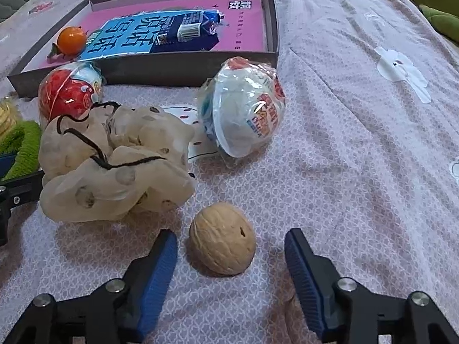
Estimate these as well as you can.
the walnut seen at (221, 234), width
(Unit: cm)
2.9
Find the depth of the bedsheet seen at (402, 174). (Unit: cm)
14.8
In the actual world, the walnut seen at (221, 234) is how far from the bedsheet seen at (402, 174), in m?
0.127
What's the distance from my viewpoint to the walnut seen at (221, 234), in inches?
4.5
